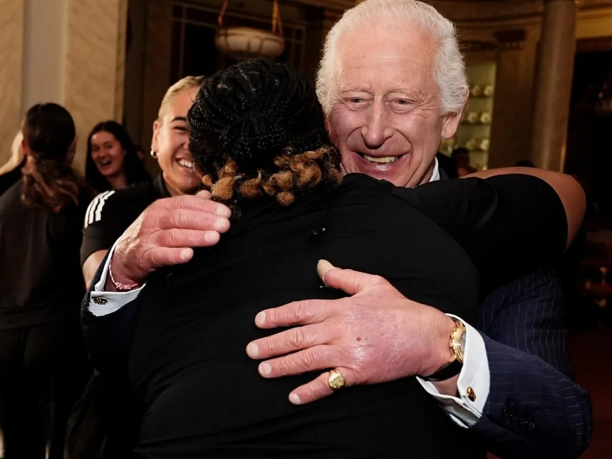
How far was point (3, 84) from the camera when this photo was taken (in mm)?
5806

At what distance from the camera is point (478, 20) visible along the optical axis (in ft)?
48.2

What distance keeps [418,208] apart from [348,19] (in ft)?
2.16

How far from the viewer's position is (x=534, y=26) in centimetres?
1436

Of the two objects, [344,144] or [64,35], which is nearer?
[344,144]

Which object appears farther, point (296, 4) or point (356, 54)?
point (296, 4)

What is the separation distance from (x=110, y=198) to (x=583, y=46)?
1272 centimetres

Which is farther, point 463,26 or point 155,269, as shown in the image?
point 463,26

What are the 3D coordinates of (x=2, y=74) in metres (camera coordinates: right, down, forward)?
(-2.08, -1.06, 5.80)

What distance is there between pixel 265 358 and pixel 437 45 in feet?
2.85

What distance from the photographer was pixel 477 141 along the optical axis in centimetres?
1538

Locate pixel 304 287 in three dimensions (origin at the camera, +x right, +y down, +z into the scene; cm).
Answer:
(0, 8, 119)

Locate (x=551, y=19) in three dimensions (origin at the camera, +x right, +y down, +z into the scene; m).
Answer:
(3.18, -2.72, 11.27)

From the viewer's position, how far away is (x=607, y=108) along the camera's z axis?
12167mm

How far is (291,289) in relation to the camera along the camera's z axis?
1.19 meters

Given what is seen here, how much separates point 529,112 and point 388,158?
1341cm

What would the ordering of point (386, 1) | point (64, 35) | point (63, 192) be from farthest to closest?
point (64, 35) → point (63, 192) → point (386, 1)

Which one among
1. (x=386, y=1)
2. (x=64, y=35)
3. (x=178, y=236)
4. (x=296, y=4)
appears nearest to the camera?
(x=178, y=236)

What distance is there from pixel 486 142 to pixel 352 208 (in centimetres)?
1446

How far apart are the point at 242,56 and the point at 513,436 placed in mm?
9592

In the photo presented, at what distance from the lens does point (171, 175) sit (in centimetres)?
285

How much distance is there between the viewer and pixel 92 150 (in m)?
5.01

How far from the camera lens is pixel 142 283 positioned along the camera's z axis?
1.36m
